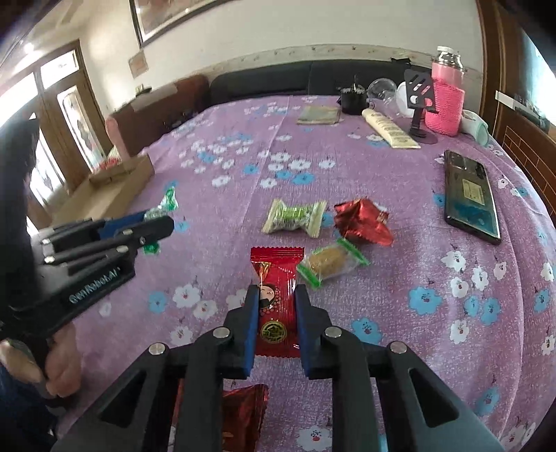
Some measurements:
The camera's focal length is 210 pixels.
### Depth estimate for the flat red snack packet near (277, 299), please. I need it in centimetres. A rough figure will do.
Around 11 cm

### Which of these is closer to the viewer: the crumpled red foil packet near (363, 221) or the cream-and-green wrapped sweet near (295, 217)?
The crumpled red foil packet

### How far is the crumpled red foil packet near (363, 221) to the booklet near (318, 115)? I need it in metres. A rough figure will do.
Around 0.34 m

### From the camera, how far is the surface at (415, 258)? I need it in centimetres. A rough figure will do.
Around 15 cm

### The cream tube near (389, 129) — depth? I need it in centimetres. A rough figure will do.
Around 28 cm

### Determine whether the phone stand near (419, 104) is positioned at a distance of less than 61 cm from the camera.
Yes

